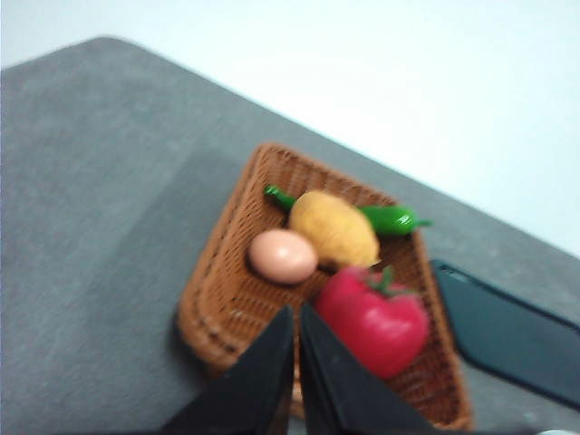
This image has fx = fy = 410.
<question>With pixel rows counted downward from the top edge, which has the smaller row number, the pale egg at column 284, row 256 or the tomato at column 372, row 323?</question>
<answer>the pale egg</answer>
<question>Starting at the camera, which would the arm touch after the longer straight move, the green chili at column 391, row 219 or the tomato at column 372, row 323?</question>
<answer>the green chili</answer>
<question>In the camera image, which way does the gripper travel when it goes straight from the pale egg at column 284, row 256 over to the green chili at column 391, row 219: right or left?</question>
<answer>right</answer>
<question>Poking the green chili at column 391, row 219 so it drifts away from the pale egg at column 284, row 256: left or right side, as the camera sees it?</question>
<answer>left</answer>
